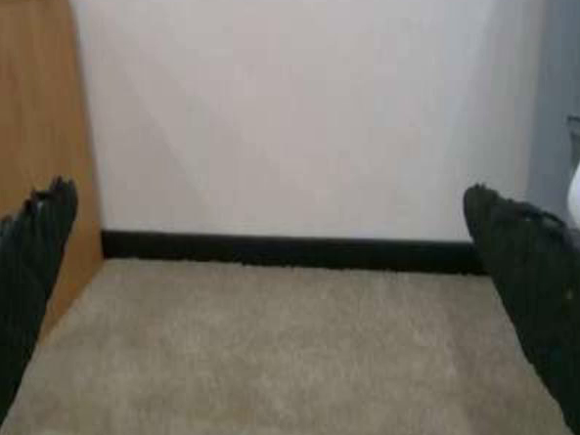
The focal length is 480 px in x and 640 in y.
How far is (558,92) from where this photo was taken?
734 mm

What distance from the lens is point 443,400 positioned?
2.280 feet

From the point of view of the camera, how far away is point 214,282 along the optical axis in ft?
3.059

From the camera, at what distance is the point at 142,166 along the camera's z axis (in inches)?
37.84

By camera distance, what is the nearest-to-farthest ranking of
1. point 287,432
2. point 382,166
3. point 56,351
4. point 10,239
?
point 10,239 → point 287,432 → point 56,351 → point 382,166

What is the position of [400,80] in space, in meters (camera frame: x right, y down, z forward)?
(0.191, -0.182, 0.861)

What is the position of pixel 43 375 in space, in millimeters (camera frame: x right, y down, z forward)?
(-396, 192, 727)

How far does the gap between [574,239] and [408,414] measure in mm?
615

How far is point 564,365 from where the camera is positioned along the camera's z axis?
0.097 m

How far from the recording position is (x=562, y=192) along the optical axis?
0.691 metres

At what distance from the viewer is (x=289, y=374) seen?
73.1cm

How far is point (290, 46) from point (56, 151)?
1.495 feet

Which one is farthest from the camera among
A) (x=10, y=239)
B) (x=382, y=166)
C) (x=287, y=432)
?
(x=382, y=166)

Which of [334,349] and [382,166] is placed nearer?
[334,349]

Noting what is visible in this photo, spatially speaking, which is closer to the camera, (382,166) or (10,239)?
(10,239)

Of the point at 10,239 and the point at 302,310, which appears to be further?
the point at 302,310

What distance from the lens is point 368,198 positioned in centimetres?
92.5

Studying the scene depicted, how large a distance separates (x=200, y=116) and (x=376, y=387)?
0.494 meters

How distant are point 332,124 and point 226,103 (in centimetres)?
20.3

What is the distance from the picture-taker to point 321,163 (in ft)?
3.007

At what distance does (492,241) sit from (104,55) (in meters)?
0.928

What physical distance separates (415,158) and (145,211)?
0.547 m

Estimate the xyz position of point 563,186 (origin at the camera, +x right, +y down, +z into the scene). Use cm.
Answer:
(37.0, -3.3, 69.4)
